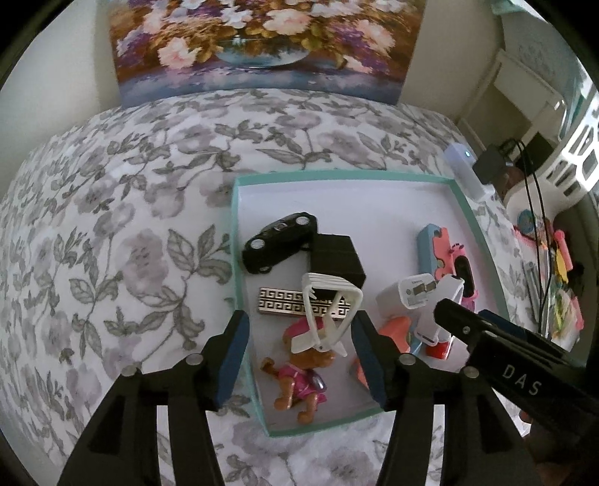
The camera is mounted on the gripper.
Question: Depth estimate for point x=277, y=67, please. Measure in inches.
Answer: Close to 12.3 in.

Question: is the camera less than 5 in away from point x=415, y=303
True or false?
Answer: false

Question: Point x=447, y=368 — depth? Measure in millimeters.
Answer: Point x=447, y=368 sits about 184 mm away.

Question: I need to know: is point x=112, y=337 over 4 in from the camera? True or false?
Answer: true

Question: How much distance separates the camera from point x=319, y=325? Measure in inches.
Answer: It's 6.5 in away.

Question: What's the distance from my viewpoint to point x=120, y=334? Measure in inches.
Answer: Around 6.5 in.

